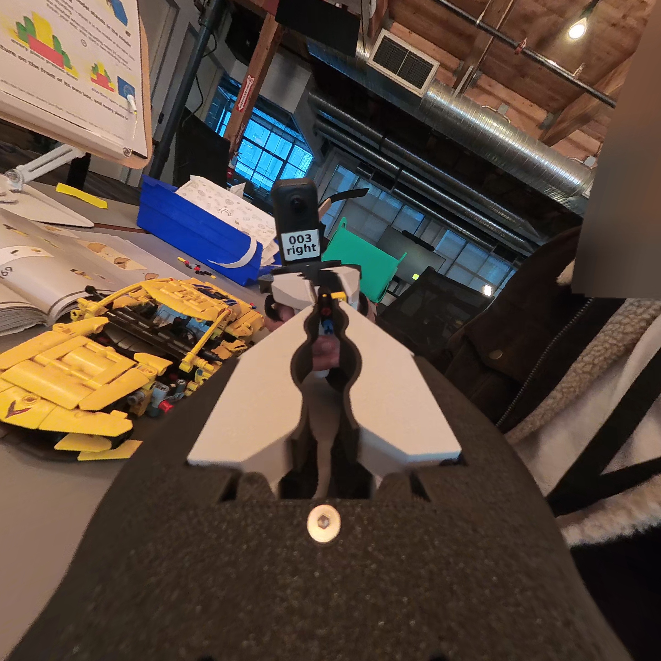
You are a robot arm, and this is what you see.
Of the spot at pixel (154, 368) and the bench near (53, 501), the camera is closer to the bench near (53, 501).
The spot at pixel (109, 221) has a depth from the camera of 52.9 centimeters.
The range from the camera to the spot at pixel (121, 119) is 42.0 centimeters.
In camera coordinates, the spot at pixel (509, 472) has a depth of 6.2 centimeters.
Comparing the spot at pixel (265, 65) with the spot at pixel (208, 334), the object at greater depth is the spot at pixel (265, 65).
